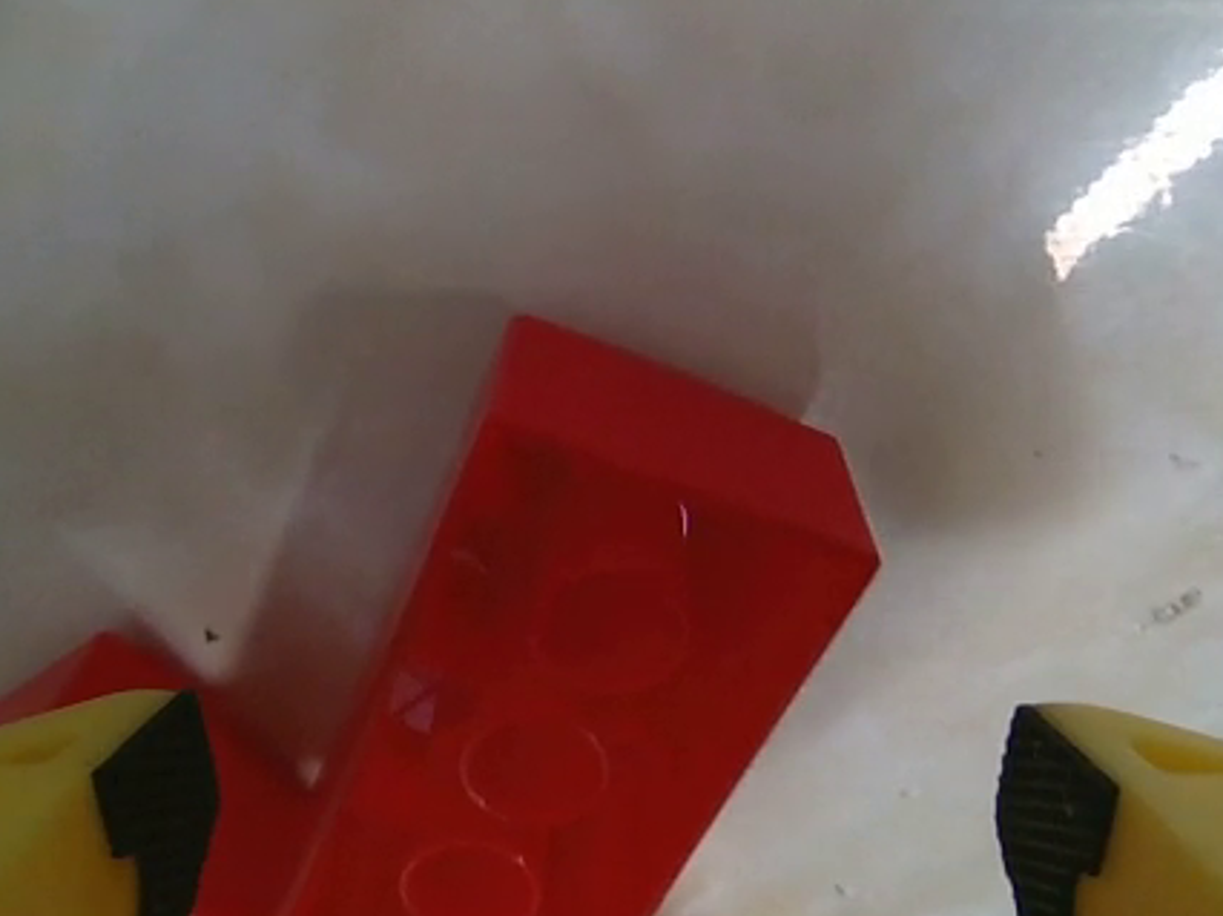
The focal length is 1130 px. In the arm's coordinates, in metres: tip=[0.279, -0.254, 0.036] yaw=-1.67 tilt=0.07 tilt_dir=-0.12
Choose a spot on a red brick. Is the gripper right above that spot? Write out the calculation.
Red brick: pixel (587, 618)
Going straight down, the gripper lands at: (608, 754)
Gap right in the picture ≈ -0.001 m
Gap up in the picture ≈ 0.014 m
Picture right, in the arm's axes = (cos(yaw), sin(yaw)) = (cos(-1.67), sin(-1.67)) = (-0.099, -0.995)
Picture up, in the arm's axes = (-sin(yaw), cos(yaw)) = (0.995, -0.099)
Move = gap right · picture right + gap up · picture up = -0.001 · (-0.099, -0.995) + 0.014 · (0.995, -0.099) = (0.014, 0.000) m
Goal = tip + move = (0.279, -0.254) + (0.014, 0.000) = (0.293, -0.254) m
Length of the move = √(0.014² + 0.000²) = 0.014 m
Lined up (within 0.02 m)? 0.014 < 0.02, so yes
